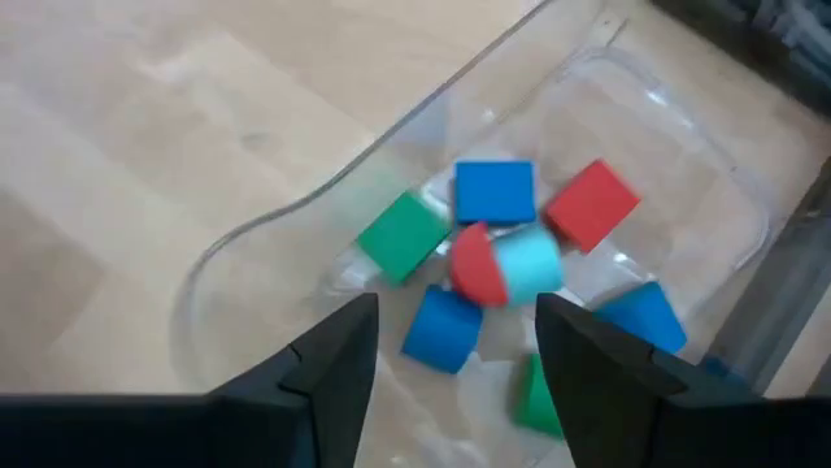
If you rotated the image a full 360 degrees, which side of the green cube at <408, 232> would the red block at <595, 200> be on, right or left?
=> Right
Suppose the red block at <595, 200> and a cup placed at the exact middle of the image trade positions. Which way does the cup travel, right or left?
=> Right
